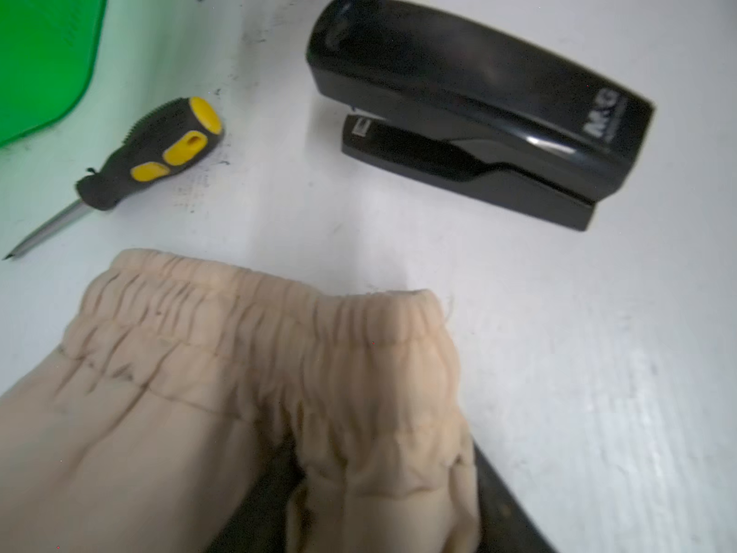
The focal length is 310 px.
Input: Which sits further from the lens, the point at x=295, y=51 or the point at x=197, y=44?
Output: The point at x=197, y=44, I'd say.
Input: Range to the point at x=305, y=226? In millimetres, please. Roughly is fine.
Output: 133 mm or so.
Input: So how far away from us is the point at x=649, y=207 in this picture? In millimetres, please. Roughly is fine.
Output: It's about 96 mm away.
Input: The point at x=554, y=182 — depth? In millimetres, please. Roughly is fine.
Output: Close to 87 mm.
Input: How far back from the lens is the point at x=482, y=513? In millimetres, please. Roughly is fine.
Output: I'd estimate 69 mm.
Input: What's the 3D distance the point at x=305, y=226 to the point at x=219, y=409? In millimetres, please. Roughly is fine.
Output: That's roughly 71 mm.
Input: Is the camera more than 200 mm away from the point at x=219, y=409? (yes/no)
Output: No.
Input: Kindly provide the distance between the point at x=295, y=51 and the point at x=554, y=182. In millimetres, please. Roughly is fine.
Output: About 146 mm, straight-line.
